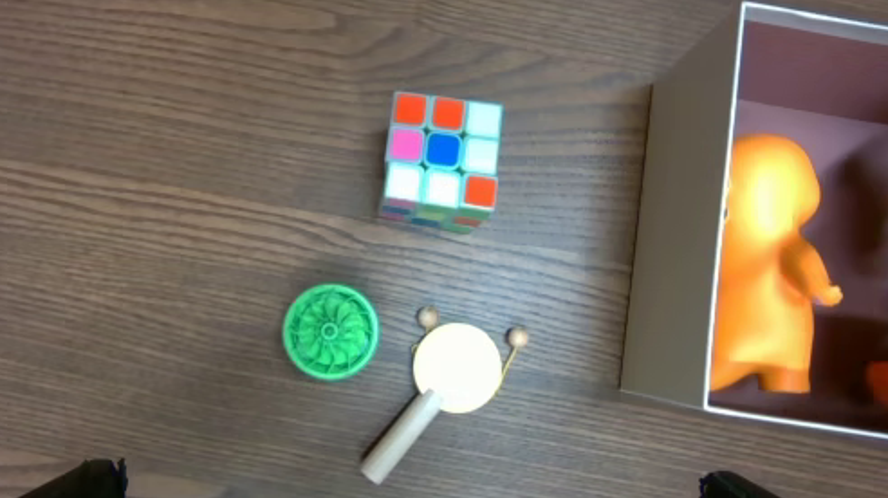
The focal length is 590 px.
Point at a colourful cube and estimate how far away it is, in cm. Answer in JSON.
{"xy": [441, 184], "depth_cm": 29.1}
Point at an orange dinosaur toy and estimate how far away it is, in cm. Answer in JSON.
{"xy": [775, 275], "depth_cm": 29.0}
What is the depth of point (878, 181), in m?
0.363
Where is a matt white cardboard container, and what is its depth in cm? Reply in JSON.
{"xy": [870, 91], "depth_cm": 32.7}
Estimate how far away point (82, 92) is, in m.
0.342
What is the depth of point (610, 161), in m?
0.356
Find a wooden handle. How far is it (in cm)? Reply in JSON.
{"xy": [417, 415], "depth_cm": 32.3}
